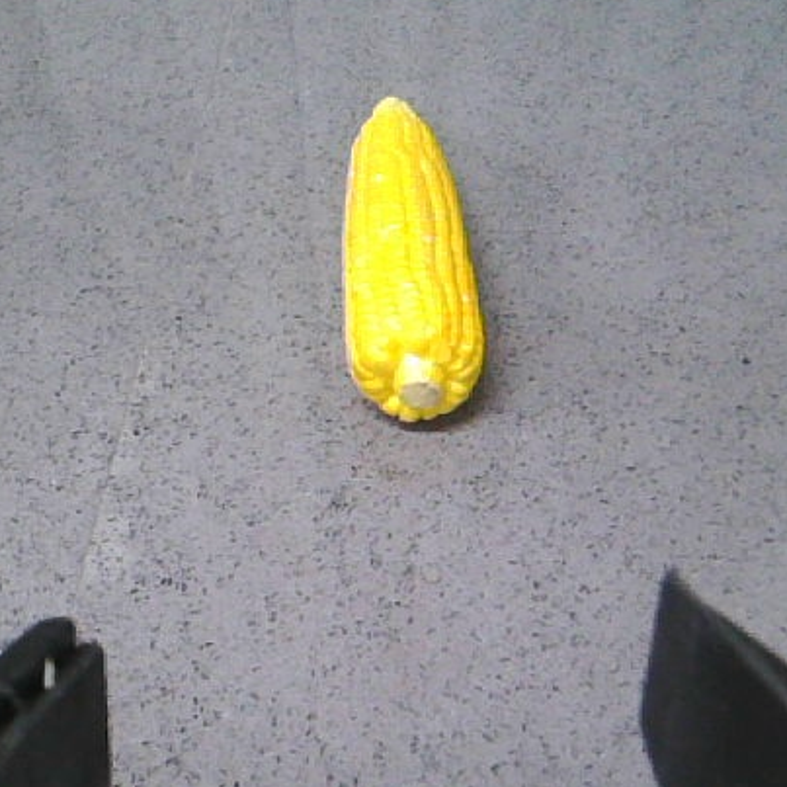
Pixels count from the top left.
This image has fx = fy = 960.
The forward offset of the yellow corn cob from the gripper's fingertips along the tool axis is 23 cm.
